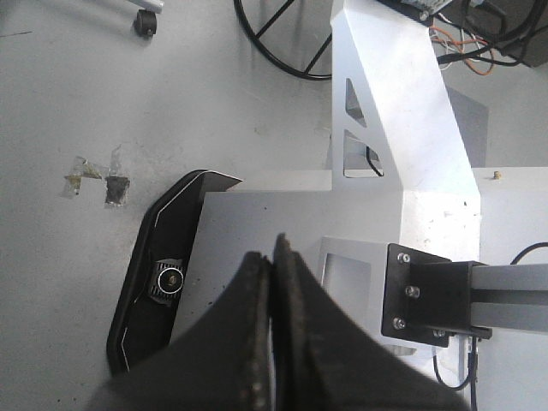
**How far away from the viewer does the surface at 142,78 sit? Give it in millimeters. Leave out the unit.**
1055

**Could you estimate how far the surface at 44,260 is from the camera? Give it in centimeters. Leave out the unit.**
88.5

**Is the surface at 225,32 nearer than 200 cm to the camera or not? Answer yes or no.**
Yes

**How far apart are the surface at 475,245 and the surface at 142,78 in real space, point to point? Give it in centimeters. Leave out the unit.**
86.0

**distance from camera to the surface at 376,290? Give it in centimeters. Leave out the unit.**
34.1

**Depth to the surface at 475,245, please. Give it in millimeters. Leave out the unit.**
513

